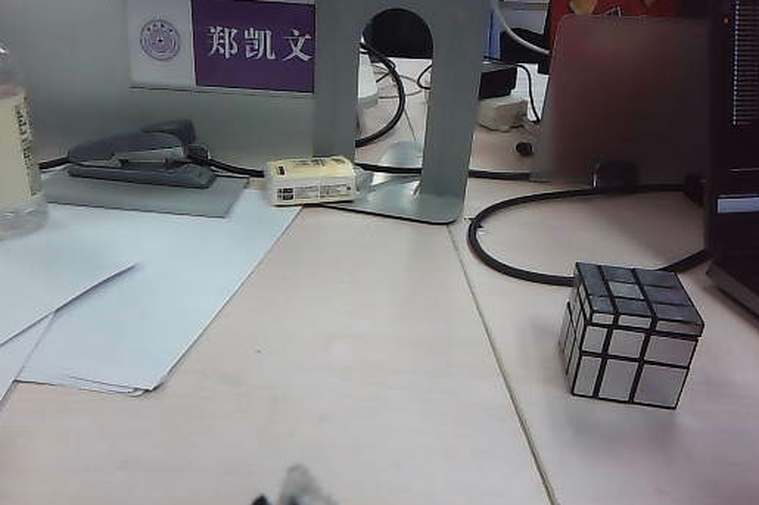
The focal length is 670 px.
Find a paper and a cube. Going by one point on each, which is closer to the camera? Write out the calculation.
Paper: pixel (120, 336), depth ~ 41.3 cm
Cube: pixel (631, 326), depth ~ 35.6 cm
Comparison: 35.6 < 41.3
Closer: cube
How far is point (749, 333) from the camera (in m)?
0.45
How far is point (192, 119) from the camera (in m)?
0.66
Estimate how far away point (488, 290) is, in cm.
48.6
